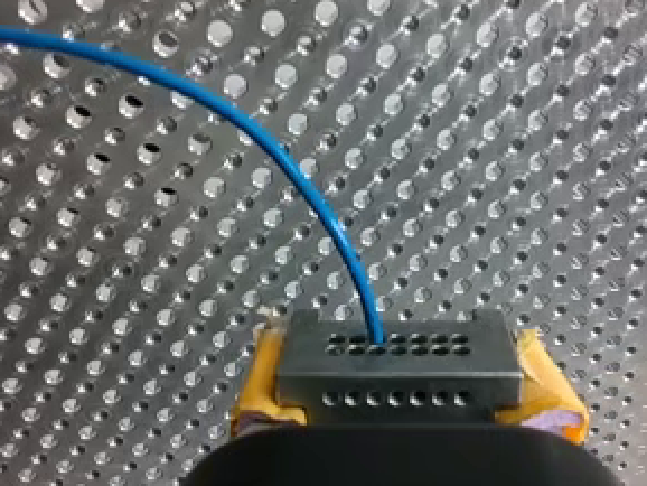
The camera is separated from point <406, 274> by 32.1 cm.
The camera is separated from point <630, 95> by 28.1 cm.
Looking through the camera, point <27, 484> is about 37.3 cm away.
